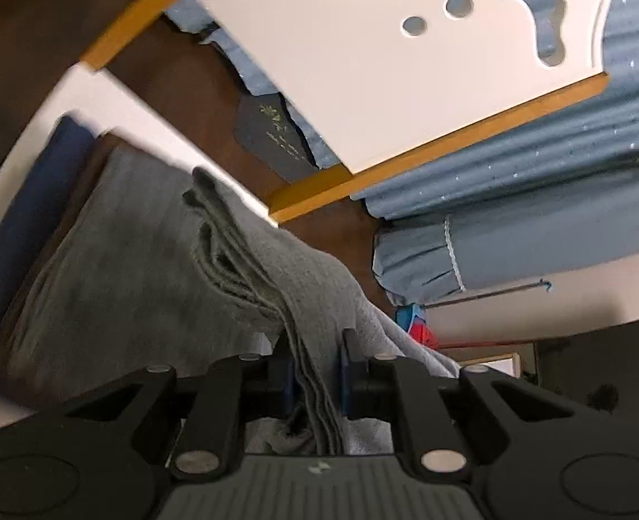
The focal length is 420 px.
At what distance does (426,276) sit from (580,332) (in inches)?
31.54

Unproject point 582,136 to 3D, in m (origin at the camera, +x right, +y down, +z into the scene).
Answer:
(1.077, -0.494, 1.405)

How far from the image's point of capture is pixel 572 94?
15.63 inches

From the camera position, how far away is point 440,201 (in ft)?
6.024

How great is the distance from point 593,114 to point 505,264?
29.65 inches

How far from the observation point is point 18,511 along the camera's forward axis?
0.040 metres

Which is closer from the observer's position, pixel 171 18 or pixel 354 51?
pixel 354 51

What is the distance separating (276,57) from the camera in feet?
1.268

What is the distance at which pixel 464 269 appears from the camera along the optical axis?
1785mm

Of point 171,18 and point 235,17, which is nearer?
point 235,17

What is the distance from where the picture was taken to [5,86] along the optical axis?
0.570 metres

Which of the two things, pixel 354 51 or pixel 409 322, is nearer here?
pixel 354 51

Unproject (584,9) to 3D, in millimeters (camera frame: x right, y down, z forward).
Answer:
(284, -264, 317)

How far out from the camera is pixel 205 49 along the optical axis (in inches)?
43.84

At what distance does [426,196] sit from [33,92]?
1.566 meters

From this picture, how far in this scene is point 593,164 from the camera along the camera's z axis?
60.06 inches

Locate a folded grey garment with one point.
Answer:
(267, 269)

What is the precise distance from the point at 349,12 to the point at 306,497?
394mm
